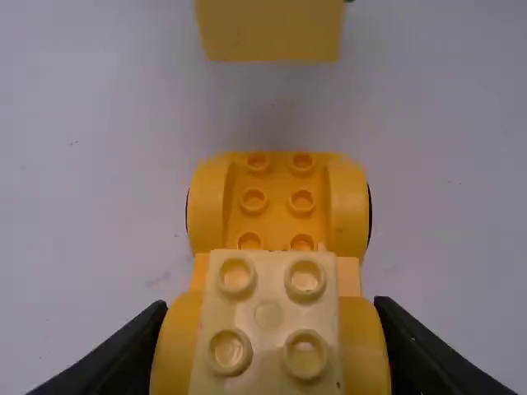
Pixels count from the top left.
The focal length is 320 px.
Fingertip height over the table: 0.6 inches
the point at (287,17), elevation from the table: 2.7 inches
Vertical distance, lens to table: 4.5 inches
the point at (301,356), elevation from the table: 1.6 inches
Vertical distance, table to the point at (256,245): 1.0 inches
